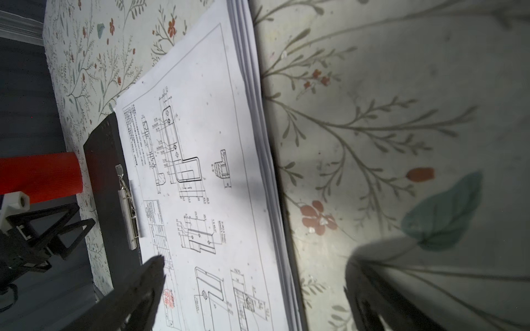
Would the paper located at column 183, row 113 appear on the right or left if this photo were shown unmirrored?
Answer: left
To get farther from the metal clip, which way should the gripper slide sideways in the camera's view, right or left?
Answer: right
